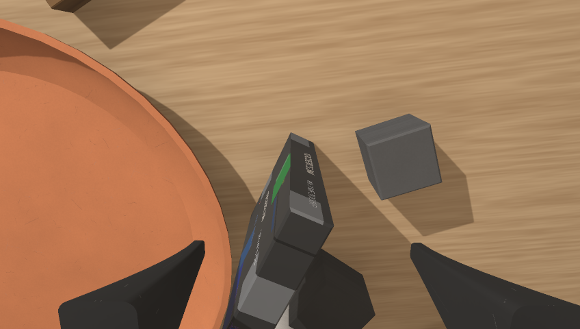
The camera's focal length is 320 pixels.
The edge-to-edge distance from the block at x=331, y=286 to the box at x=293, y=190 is 0.035 m.
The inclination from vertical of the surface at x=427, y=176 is 90 degrees.
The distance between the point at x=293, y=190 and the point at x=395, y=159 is 0.071 m.
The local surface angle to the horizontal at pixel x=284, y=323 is 90 degrees.
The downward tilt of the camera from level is 71 degrees.
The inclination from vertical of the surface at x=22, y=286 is 90 degrees.
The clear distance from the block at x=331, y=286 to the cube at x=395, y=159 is 0.054 m.
